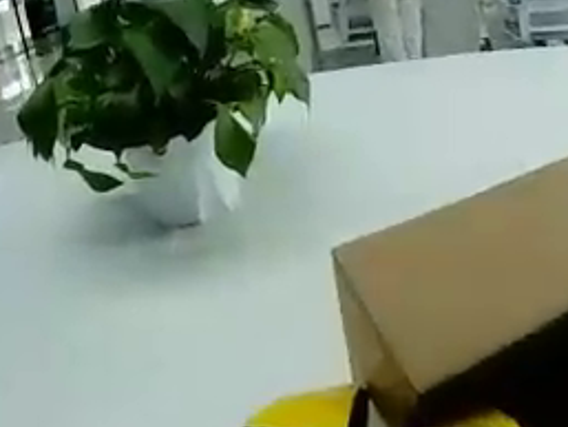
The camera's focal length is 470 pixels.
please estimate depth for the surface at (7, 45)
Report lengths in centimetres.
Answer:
Its depth is about 503.2 cm.
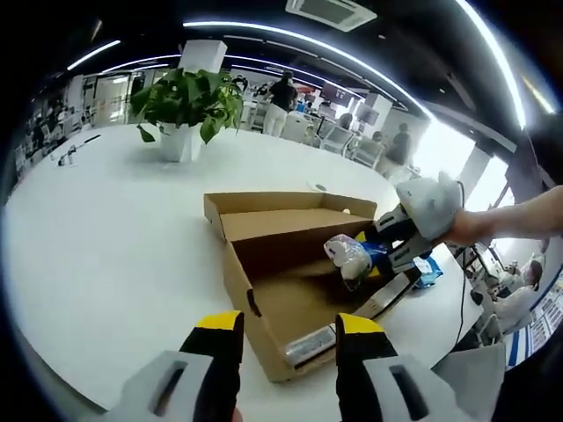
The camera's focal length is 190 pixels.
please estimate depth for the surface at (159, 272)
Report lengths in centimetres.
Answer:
Its depth is about 22.0 cm.
